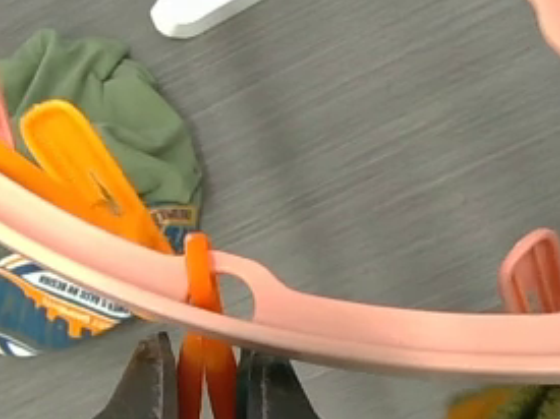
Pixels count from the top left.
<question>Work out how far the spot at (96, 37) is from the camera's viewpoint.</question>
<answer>Around 643 mm.</answer>
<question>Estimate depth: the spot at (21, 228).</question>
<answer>Roughly 132 mm.</answer>
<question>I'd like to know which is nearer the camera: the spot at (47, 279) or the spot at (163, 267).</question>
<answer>That's the spot at (163, 267).</answer>
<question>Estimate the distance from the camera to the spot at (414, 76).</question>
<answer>That's 563 mm.</answer>
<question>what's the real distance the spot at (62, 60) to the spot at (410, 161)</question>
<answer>It comes to 264 mm.</answer>
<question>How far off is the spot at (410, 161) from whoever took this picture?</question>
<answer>It's 543 mm away.</answer>
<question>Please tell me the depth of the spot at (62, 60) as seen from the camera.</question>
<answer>About 590 mm from the camera.</answer>
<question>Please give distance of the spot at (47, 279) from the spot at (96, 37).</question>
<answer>They're about 219 mm apart.</answer>
